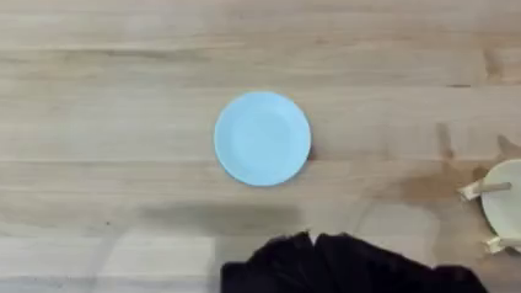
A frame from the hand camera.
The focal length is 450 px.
| width of the light blue plate at (262, 128) (cm) | 11.4 |
